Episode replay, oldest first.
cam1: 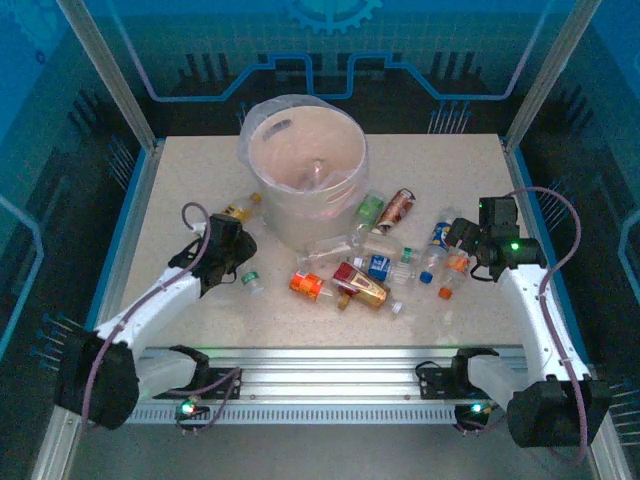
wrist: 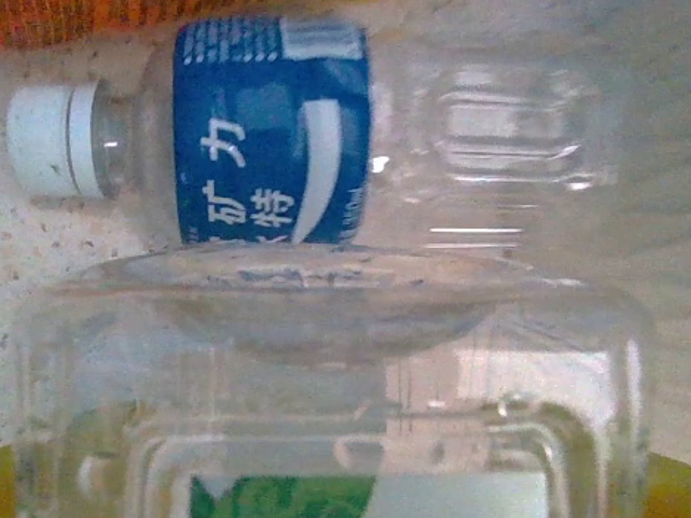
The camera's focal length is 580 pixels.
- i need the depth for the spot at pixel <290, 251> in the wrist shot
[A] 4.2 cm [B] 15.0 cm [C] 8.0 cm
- [B] 15.0 cm
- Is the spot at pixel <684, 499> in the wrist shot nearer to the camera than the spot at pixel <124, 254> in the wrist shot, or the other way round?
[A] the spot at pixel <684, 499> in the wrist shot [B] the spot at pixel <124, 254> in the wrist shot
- [A] the spot at pixel <684, 499> in the wrist shot
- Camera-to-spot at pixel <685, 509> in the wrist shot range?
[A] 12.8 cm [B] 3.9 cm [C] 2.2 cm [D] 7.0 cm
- [D] 7.0 cm
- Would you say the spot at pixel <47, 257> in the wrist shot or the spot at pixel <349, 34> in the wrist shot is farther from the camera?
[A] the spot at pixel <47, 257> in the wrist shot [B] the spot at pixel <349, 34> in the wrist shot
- [A] the spot at pixel <47, 257> in the wrist shot
